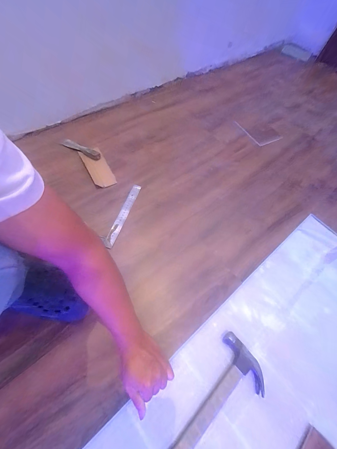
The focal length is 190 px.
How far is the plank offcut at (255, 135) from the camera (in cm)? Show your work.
Edges: (233, 121), (282, 137)
Actual span across the view ≈ 24.4 cm
Span in pixels = √((282 − 233)² + (137 − 121)²) = 52 px
Distance from the camera = focal length × actual span ÷ span in pixels = 190 × 24.4 ÷ 52 = 89.2 cm
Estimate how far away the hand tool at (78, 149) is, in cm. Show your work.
Edges: (63, 140), (100, 158)
Actual span across the view ≈ 16.0 cm
Span in pixels = √((100 − 63)² + (158 − 140)²) = 41 px
Distance from the camera = focal length × actual span ÷ span in pixels = 190 × 16.0 ÷ 41 = 74.1 cm
